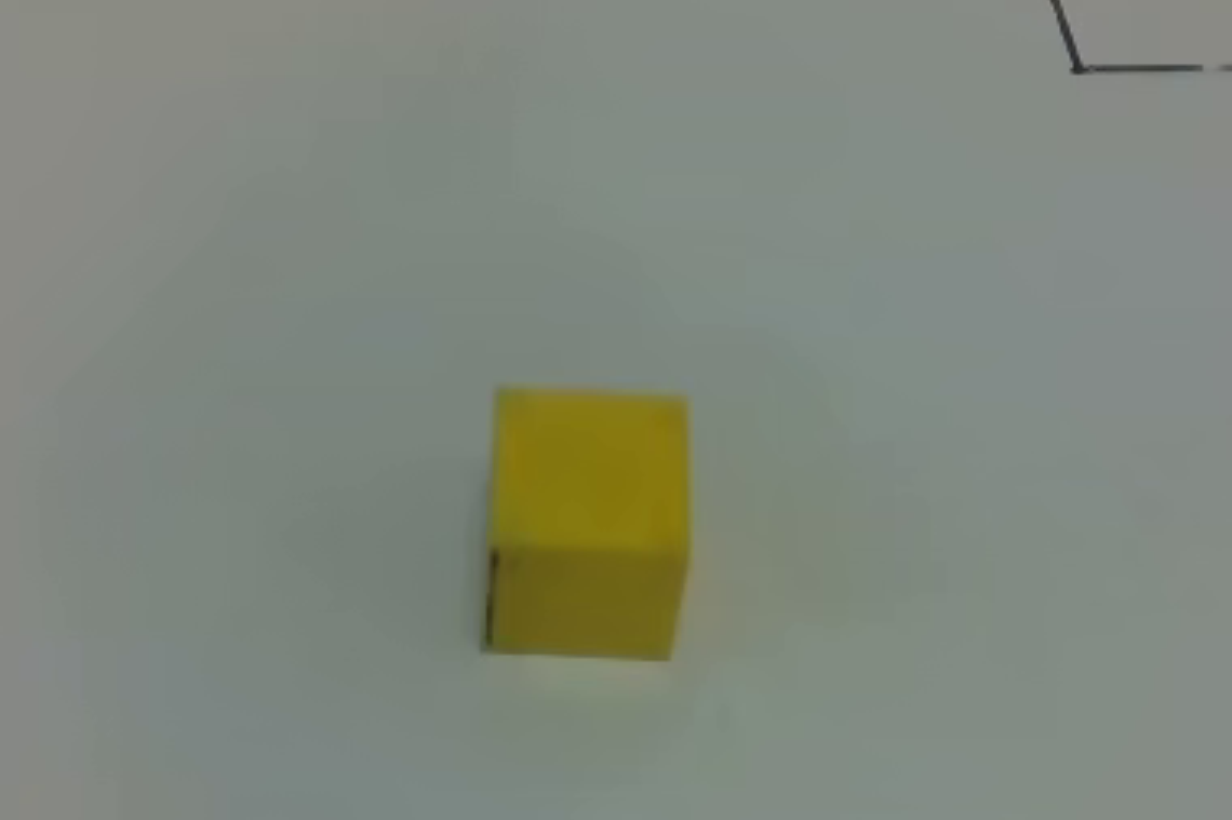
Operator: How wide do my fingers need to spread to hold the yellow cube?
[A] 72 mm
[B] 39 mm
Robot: [B]
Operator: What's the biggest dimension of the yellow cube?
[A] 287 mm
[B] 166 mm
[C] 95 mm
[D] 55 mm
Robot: [D]
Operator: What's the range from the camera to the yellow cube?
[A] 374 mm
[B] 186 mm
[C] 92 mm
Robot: [A]
